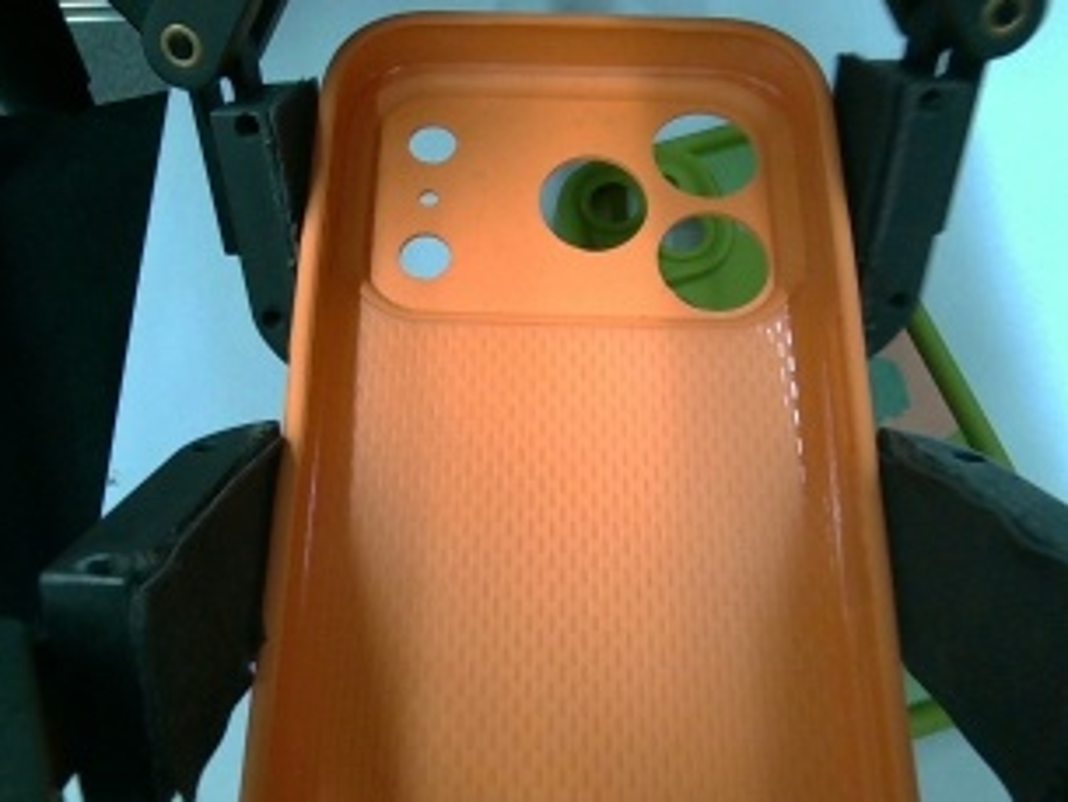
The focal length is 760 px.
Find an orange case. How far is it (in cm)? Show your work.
Position in the image: (583, 611)
Edges: (288, 422), (870, 422)
Span in pixels = 870 - 288 = 582 px
True span: about 6.6 cm
Depth = focal length * true span / span in pixels = 760 * 6.6 / 582 = 8.6 cm
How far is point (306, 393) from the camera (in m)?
0.087
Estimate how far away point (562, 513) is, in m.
0.090
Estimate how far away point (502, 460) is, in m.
0.092
